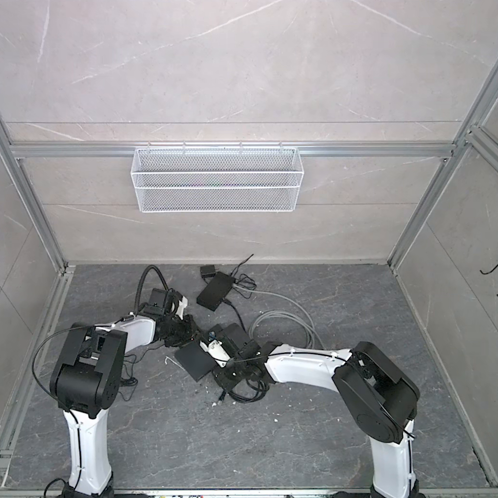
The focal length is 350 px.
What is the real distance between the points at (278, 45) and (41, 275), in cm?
96.1
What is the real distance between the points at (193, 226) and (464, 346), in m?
0.864
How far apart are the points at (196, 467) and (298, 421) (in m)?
0.277
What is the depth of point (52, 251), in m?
1.210
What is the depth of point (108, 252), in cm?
123.6
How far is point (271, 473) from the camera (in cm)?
80.6
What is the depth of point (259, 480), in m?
0.796
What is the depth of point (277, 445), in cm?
84.4
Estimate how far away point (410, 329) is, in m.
1.070
